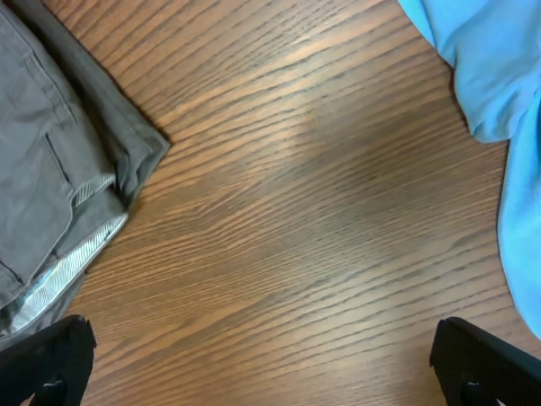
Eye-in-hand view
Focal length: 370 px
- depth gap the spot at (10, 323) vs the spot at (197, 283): 1.8 in
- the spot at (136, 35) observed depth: 10.0 in
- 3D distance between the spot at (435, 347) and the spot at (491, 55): 6.8 in
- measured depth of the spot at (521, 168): 8.9 in
